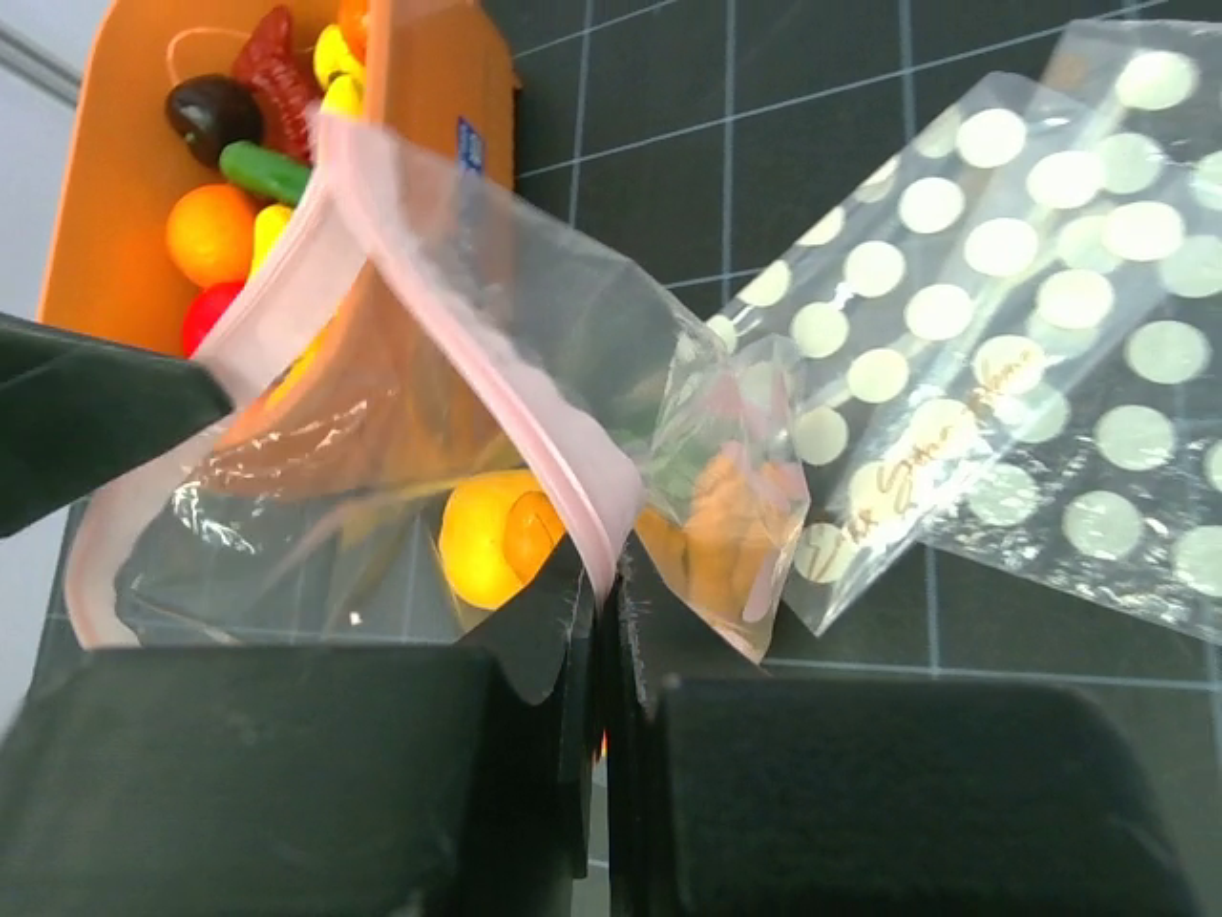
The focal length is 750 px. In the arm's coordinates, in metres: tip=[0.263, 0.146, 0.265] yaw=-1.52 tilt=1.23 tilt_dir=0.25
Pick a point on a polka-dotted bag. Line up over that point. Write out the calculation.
Polka-dotted bag: pixel (948, 304)
Where the gripper would land: (853, 634)
Offset right in the picture ≈ 0.062 m
Offset up in the picture ≈ 0.154 m
Picture right, in the arm's axes = (cos(yaw), sin(yaw)) = (cos(-1.52), sin(-1.52)) = (0.051, -0.999)
Picture up, in the arm's axes = (-sin(yaw), cos(yaw)) = (0.999, 0.051)
Move = offset right × picture right + offset up × picture up = 0.062 × (0.051, -0.999) + 0.154 × (0.999, 0.051) = (0.157, -0.054) m
Goal = tip + move = (0.263, 0.146) + (0.157, -0.054) = (0.420, 0.092) m
Length of the move = √(0.157² + (-0.054)²) = 0.166 m
Already lined up (within 0.02 m)? 0.166 ≥ 0.02, so no
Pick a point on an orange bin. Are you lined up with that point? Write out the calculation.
Orange bin: pixel (440, 62)
Where the gripper would land: (853, 634)
Offset right in the picture ≈ -0.176 m
Offset up in the picture ≈ 0.312 m
Picture right, in the arm's axes = (cos(yaw), sin(yaw)) = (cos(-1.52), sin(-1.52)) = (0.051, -0.999)
Picture up, in the arm's axes = (-sin(yaw), cos(yaw)) = (0.999, 0.051)
Move = offset right × picture right + offset up × picture up = -0.176 × (0.051, -0.999) + 0.312 × (0.999, 0.051) = (0.303, 0.192) m
Goal = tip + move = (0.263, 0.146) + (0.303, 0.192) = (0.566, 0.338) m
Length of the move = √(0.303² + 0.192²) = 0.359 m
Lined up (within 0.02 m)? 0.359 ≥ 0.02, so no
